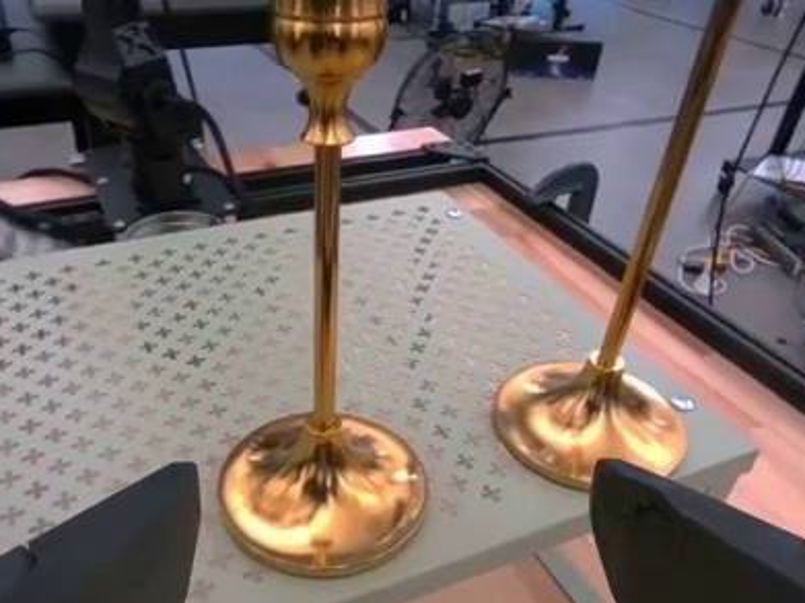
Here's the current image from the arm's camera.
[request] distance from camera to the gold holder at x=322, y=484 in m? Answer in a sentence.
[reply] The gold holder at x=322, y=484 sits about 0.20 metres away.
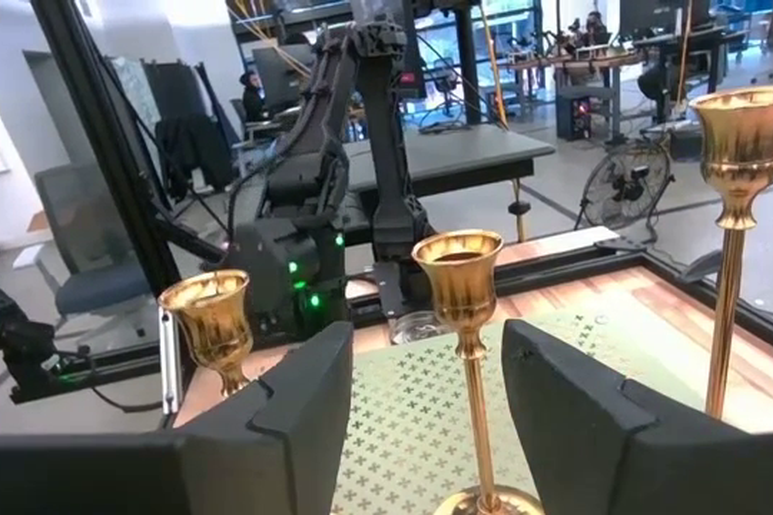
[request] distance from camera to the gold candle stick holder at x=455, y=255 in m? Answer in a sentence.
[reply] The gold candle stick holder at x=455, y=255 sits about 0.17 metres away.
